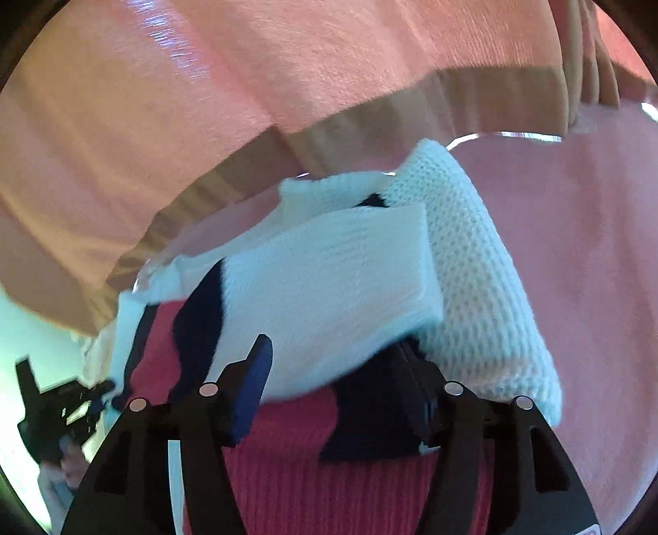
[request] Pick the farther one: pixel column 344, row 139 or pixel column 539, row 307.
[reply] pixel column 344, row 139
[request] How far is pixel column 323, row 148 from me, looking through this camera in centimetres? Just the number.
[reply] 18.6
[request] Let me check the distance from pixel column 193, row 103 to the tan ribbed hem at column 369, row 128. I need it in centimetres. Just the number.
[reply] 17.7
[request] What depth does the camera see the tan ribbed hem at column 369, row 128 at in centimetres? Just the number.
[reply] 17.1
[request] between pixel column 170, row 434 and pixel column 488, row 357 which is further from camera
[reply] pixel column 488, row 357
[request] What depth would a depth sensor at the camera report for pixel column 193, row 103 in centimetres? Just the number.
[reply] 18.1
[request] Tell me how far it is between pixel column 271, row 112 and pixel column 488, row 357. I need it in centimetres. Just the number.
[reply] 20.9
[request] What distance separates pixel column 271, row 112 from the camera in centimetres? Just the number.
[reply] 16.2
